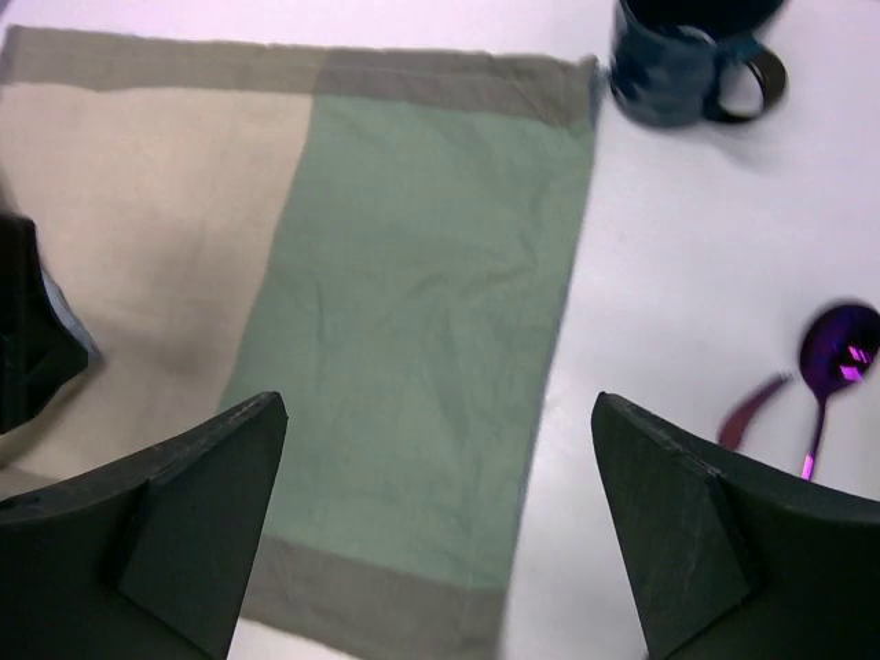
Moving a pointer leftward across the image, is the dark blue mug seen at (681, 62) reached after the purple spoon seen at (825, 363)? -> Yes.
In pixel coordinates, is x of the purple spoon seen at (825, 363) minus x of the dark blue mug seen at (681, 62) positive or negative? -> Positive.
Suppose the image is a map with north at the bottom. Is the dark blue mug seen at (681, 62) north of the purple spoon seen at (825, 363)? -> No.
